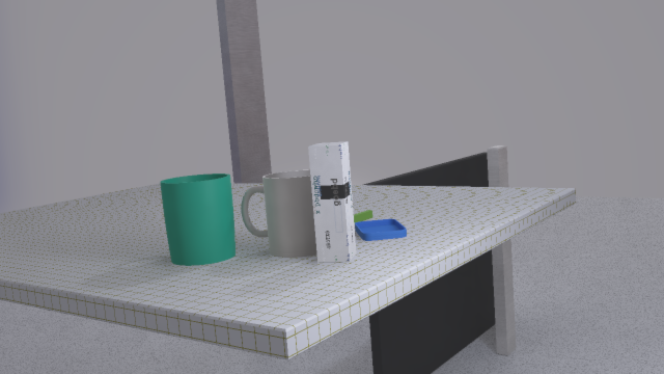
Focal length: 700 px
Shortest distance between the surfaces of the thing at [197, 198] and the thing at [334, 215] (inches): 5.0
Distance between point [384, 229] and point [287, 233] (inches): 7.6
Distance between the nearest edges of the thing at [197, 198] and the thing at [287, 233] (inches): 0.4
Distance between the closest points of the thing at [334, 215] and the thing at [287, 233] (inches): 0.4
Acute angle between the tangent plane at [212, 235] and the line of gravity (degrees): 2
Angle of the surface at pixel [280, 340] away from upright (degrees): 0
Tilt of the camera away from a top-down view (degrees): 83
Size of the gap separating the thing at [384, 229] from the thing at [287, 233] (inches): 1.9
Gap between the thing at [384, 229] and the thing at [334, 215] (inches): 3.1
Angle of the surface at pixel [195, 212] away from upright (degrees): 1
